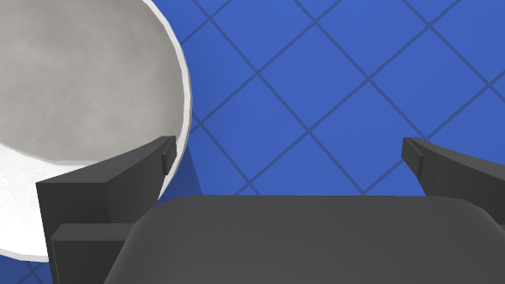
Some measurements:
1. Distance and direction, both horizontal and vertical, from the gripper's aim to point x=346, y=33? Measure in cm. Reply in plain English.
4.2 centimeters right and 3.0 centimeters up to line up with point x=346, y=33.
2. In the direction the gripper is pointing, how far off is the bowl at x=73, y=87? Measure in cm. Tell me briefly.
About 10.6 centimeters.
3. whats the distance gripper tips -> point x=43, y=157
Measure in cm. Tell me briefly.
Point x=43, y=157 is 18.1 centimeters away.
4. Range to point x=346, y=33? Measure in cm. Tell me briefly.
About 24.0 centimeters from the camera.
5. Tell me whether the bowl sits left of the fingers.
yes
